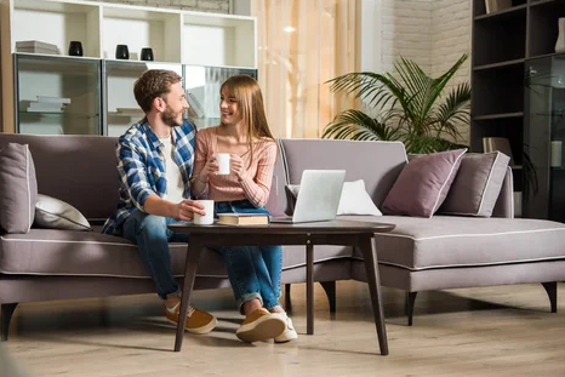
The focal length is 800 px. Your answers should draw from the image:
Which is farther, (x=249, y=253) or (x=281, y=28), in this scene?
(x=281, y=28)

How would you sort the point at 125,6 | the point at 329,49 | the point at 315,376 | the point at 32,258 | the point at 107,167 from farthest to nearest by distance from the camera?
the point at 329,49, the point at 125,6, the point at 107,167, the point at 32,258, the point at 315,376

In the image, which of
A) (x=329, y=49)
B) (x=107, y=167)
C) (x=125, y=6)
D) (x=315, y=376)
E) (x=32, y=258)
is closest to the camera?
(x=315, y=376)

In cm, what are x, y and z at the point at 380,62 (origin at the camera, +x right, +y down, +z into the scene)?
(79, -103, 651)

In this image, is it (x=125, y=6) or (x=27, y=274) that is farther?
(x=125, y=6)

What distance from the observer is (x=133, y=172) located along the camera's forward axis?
2.96m

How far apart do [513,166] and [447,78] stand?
946 millimetres

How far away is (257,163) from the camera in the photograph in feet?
10.2

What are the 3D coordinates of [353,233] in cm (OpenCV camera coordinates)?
(24, 15, 269)

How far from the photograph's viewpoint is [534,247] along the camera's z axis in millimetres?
3478

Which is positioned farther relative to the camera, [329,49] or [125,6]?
[329,49]

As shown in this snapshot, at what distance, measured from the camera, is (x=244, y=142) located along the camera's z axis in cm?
313

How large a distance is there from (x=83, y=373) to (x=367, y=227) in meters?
1.03

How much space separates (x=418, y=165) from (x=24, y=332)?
6.69 feet

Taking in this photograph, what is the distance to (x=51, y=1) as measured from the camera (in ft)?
17.0

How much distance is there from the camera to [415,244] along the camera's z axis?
3189 millimetres

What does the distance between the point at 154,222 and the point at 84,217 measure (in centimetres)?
49

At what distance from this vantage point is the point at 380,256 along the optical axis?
3366mm

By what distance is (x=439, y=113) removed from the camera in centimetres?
642

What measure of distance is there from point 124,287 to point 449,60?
4.21 m

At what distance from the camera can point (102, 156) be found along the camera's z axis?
3.55 m

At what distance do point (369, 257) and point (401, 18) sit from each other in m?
4.25

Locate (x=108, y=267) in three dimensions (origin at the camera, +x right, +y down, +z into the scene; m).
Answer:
(-0.65, 0.30, 2.98)
